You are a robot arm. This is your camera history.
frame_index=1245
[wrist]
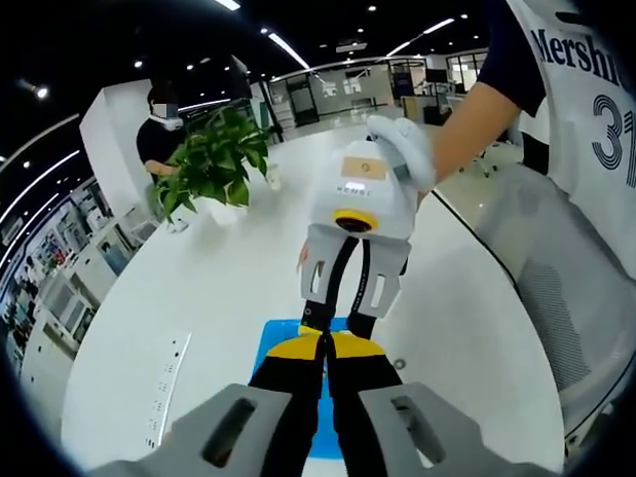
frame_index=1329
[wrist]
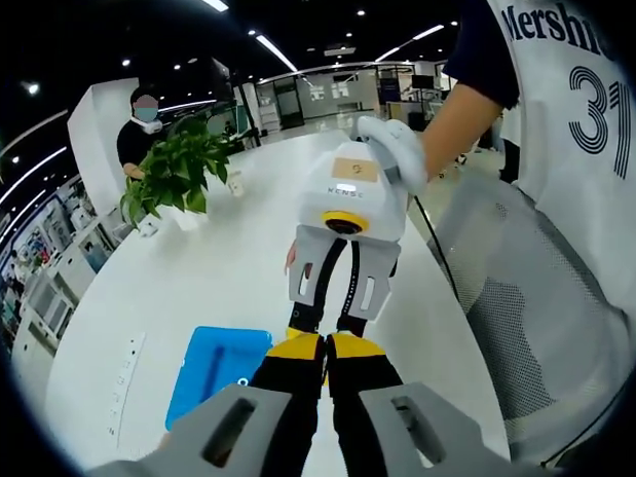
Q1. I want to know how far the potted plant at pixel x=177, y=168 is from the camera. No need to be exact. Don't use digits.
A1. Four hundred forty-two millimetres

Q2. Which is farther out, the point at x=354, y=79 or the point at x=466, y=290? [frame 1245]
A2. The point at x=354, y=79

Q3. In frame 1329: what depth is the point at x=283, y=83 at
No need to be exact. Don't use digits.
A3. Five thousand twenty-seven millimetres

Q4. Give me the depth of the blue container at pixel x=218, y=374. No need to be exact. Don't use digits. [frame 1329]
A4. Two hundred thirty-nine millimetres

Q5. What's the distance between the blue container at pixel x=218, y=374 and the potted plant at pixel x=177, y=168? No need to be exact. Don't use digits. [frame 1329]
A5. Four hundred sixty-nine millimetres

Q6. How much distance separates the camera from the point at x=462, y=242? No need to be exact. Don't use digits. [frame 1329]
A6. Three hundred seven millimetres

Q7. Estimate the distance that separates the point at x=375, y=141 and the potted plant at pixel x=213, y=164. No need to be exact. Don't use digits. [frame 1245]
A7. Four hundred sixty-one millimetres

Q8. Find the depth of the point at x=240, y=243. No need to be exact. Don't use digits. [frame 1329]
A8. Four hundred ninety-seven millimetres

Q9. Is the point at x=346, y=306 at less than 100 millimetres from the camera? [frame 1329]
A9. No

